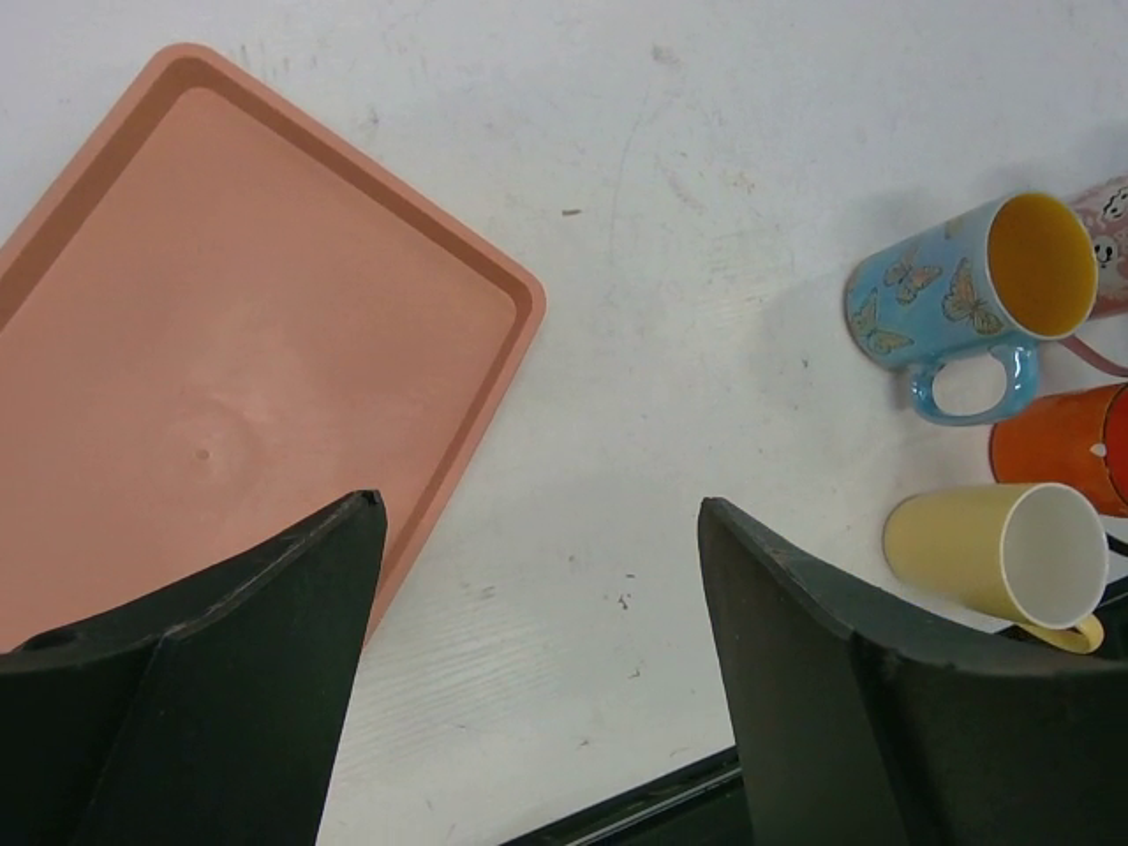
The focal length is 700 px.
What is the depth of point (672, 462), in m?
0.430
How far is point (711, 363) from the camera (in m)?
0.442
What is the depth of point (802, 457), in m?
0.457
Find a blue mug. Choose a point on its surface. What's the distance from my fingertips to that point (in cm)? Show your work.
Where the fingertips would meet: pixel (537, 510), depth ≈ 14.9 cm
Blue mug: pixel (922, 309), depth ≈ 40.9 cm
Ahead = object depth - fingertip depth = 40.9 - 14.9 = 26.0 cm
Right of the fingertips ≈ 22.0 cm
Down from the fingertips ≈ -8.9 cm
Total distance = √(ahead² + right² + down²) = √(26.0² + 22.0² + (-8.9)²) = 35.2 cm
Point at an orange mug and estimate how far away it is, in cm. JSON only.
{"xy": [1067, 439], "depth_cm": 44.5}
